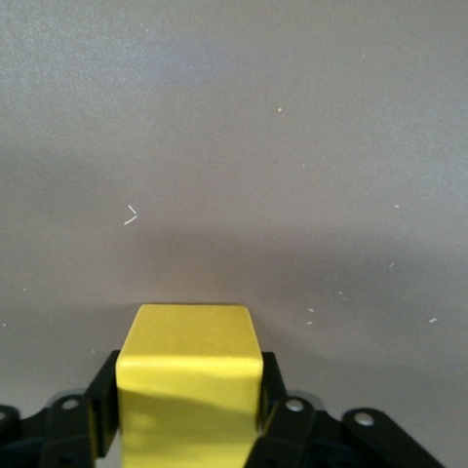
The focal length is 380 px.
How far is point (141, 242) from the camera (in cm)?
16.3
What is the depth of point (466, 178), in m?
0.16
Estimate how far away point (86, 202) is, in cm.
15.9
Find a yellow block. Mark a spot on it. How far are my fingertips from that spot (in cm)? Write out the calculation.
Where the fingertips would meet: pixel (196, 372), depth ~ 16.4 cm
Yellow block: pixel (189, 363), depth ~ 12.7 cm
Forward = object depth - fingertip depth = 12.7 - 16.4 = -3.7 cm
Right of the fingertips ~ 0.0 cm
Down from the fingertips ~ -1.7 cm
Total distance = sqrt(forward**2 + right**2 + down**2) = sqrt((-3.7)**2 + 0.0**2 + (-1.7)**2) = 4.1 cm
